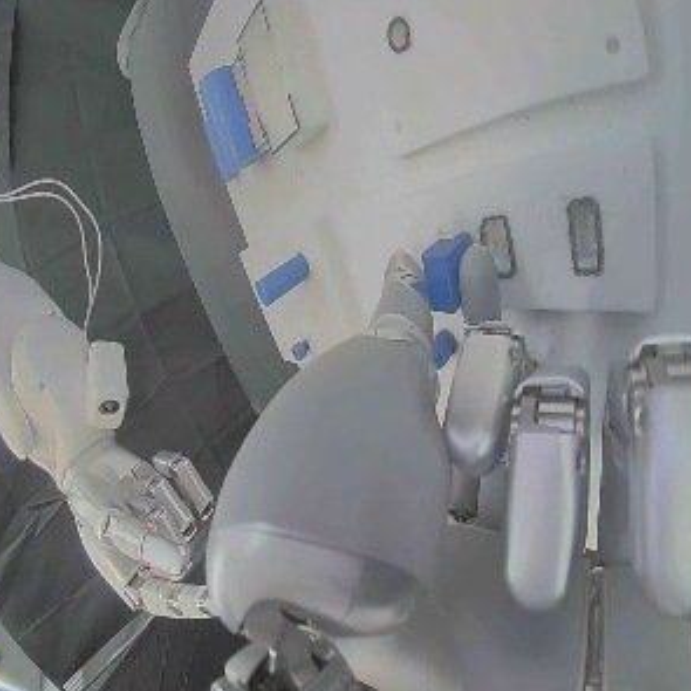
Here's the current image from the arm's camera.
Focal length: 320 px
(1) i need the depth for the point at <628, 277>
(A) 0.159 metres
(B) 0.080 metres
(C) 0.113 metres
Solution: (B)
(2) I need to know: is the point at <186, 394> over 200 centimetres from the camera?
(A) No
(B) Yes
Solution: (A)
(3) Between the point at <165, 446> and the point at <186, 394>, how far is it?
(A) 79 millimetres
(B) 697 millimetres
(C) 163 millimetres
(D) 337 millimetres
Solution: (C)
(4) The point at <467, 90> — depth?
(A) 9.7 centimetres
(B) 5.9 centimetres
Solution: (A)
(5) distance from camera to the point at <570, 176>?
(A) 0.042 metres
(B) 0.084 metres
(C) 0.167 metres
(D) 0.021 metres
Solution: (B)
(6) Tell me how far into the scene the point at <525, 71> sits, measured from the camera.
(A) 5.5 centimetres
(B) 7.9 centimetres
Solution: (B)
